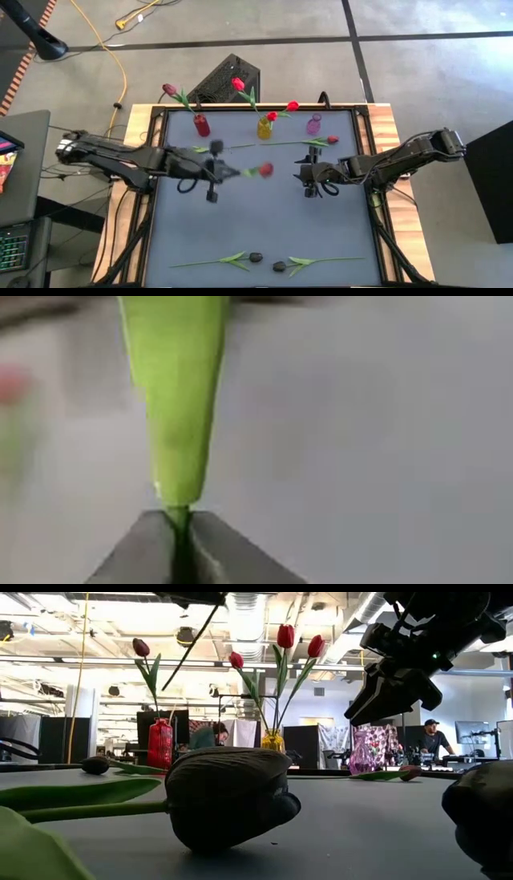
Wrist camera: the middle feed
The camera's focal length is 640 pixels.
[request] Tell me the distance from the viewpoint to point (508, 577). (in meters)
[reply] ~0.364 m
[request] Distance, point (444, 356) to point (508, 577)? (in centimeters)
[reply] ~16.8 cm
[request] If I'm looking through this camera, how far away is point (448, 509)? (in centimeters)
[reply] ~39.6 cm
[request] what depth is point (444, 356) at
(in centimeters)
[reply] ~47.3 cm
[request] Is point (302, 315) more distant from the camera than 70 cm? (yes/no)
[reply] No
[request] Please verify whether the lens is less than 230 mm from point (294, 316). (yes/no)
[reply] No
